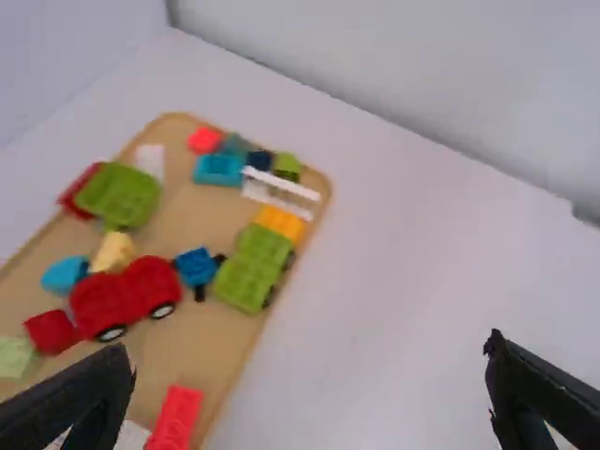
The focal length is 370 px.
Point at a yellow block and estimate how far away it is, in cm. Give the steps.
Position in the image: (276, 219)
Edge pixels: (261, 210), (302, 234)
Apparent size = √((302 − 261)² + (234 − 210)²) = 48 px
True size ≈ 5.7 cm
Depth = focal length × true size ÷ apparent size = 370 × 5.7 ÷ 48 = 43.9 cm
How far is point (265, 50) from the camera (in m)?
0.618
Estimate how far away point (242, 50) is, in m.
0.639
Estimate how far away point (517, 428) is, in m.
0.081
